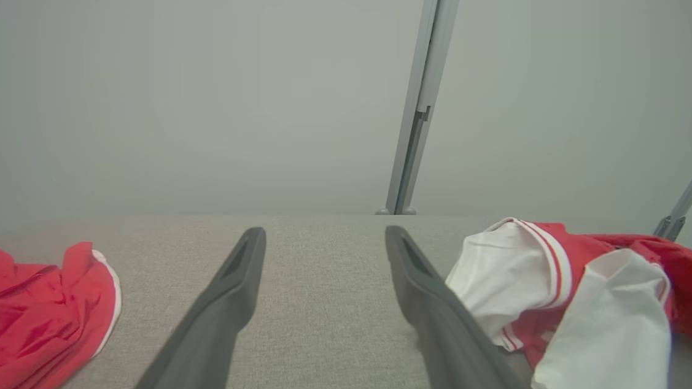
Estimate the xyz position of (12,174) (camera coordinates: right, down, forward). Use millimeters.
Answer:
(-647, -42, 526)

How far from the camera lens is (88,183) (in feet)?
1.87

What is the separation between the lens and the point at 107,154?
0.56 m

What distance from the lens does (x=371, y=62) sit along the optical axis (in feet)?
2.06

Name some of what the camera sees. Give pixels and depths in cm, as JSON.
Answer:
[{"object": "white sleeves", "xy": [558, 267], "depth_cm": 21.4}]

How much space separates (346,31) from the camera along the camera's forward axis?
59.6cm

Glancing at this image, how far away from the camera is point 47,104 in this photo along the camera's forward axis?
0.50m

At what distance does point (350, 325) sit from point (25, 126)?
689 mm

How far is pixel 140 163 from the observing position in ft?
1.91

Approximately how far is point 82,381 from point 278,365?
0.13 m

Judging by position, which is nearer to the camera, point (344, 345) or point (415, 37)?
point (344, 345)

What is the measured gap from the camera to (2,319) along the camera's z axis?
0.17 metres

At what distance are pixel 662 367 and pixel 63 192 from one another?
0.86 metres

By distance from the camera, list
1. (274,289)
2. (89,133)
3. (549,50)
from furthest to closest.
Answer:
(549,50) → (89,133) → (274,289)

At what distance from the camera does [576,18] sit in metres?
0.68

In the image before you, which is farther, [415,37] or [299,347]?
[415,37]

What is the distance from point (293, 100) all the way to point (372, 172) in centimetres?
24.2

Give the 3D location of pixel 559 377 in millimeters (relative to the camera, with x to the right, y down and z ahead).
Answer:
(144, 123, 194)
